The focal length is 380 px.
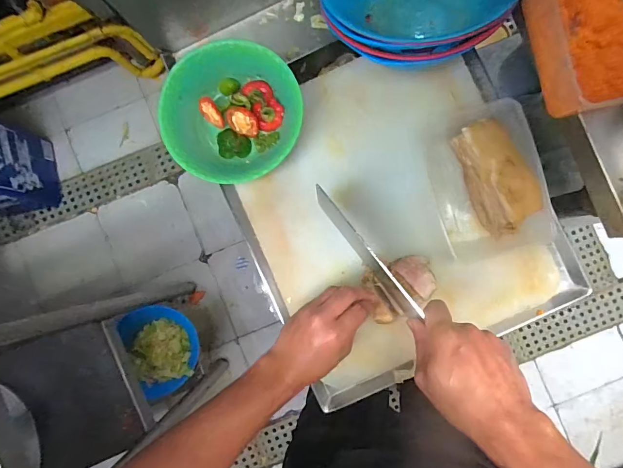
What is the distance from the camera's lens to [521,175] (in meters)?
0.421

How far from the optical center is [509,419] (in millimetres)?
292

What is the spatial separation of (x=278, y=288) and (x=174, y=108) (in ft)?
0.861

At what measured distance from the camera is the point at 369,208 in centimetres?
50.9

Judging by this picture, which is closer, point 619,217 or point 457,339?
point 457,339

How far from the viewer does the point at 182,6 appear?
1.635 ft

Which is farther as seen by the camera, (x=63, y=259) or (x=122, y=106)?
(x=122, y=106)

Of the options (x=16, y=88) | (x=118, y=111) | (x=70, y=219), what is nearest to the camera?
(x=16, y=88)

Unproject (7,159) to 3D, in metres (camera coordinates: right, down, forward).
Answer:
(-0.896, -0.217, 1.142)

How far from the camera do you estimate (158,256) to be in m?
1.312

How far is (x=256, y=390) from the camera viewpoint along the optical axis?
14.89 inches

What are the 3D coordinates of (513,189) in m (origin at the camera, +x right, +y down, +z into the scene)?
(0.226, -0.050, 0.414)

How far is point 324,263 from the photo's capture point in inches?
19.63

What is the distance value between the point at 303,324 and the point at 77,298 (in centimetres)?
126.5

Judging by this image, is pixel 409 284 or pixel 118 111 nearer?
pixel 409 284

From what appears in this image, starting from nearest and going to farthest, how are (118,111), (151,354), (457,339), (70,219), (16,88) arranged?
(457,339), (151,354), (16,88), (70,219), (118,111)

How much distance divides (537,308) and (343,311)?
0.281 meters

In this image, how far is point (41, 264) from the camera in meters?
1.333

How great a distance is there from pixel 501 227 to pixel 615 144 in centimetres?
15.9

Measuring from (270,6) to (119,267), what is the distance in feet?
3.579

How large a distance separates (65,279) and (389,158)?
1315mm

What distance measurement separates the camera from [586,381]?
120.1 centimetres

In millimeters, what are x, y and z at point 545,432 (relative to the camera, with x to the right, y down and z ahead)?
(181, 153, 286)
